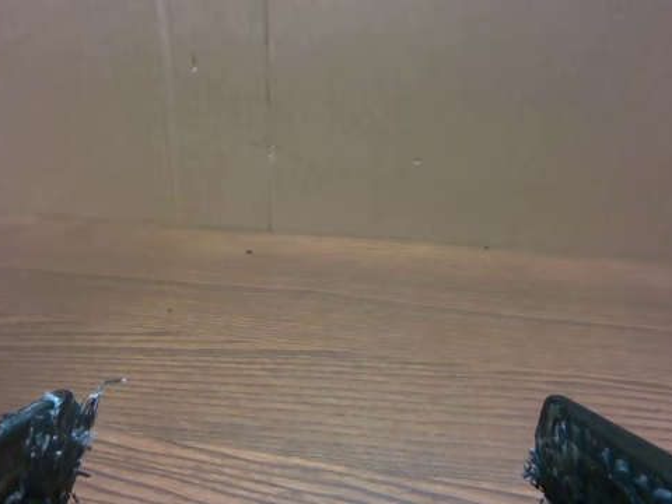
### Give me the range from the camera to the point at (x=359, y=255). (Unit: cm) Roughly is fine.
59 centimeters

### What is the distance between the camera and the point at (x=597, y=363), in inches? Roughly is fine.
16 inches

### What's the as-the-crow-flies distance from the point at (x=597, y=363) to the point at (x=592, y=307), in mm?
104 millimeters

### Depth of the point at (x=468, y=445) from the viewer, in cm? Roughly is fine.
32 centimeters

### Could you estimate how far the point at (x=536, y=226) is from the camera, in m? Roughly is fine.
0.61 meters

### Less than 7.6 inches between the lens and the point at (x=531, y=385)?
no

